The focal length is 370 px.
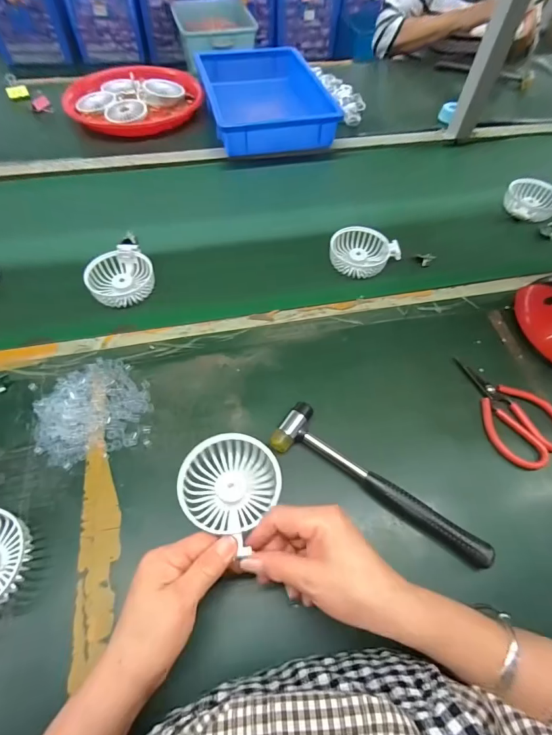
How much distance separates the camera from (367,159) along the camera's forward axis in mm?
791

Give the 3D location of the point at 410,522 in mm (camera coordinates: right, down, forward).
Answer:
(135, 156, 372)

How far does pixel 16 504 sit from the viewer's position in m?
0.38

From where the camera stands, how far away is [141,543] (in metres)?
0.37

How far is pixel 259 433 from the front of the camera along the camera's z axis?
1.419ft

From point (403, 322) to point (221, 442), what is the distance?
0.974ft

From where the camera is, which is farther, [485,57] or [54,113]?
[54,113]

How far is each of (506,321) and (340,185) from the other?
0.48 m

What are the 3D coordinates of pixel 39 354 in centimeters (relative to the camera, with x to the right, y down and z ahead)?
(-29.2, -1.7, 45.7)

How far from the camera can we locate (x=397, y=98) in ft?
3.44

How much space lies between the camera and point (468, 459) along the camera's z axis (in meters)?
0.44

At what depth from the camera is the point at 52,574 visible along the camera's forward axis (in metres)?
0.37

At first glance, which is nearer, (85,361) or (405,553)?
(405,553)

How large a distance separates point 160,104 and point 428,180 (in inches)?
23.63

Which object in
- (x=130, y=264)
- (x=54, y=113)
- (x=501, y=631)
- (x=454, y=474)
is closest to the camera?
(x=501, y=631)

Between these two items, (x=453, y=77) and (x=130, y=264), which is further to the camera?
(x=453, y=77)

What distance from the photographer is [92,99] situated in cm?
80.7

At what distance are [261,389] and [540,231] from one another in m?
0.56

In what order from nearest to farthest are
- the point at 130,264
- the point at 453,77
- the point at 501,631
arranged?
the point at 501,631 → the point at 130,264 → the point at 453,77

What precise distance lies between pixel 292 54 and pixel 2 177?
0.67 metres

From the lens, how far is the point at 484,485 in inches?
16.78

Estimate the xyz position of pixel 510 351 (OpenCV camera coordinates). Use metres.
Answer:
(0.313, -0.021, 0.495)

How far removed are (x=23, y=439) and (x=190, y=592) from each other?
274mm
